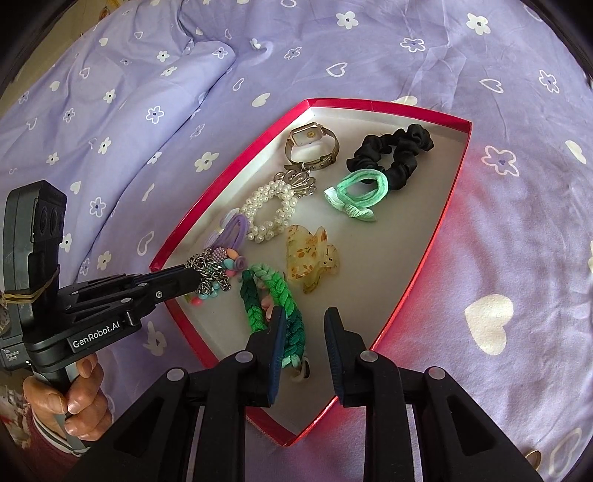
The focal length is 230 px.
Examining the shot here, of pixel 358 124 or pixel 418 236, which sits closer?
pixel 418 236

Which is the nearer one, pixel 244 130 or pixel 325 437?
pixel 325 437

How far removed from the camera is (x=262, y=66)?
1.223 ft

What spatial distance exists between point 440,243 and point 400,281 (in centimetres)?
4.0

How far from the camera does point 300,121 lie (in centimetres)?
26.3

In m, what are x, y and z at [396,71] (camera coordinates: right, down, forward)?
(0.139, -0.269, 0.233)

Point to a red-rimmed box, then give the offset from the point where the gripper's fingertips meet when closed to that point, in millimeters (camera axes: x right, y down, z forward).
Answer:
[395, 247], offset (64, -42, 19)

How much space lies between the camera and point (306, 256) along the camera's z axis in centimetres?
14.5

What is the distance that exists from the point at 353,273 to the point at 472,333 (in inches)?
3.48

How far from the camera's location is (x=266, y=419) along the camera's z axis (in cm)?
10.5

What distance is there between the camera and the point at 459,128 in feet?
0.515

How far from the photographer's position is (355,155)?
7.34 inches

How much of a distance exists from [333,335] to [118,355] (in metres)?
0.239

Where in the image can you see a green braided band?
[278,300]

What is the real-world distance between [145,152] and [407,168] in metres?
0.531

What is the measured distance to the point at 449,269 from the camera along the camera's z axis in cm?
12.5

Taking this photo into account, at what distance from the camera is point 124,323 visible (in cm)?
9.5

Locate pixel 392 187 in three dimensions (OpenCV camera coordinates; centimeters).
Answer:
(7.1, -5.2, 16.3)

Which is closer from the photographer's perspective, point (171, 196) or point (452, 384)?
point (452, 384)
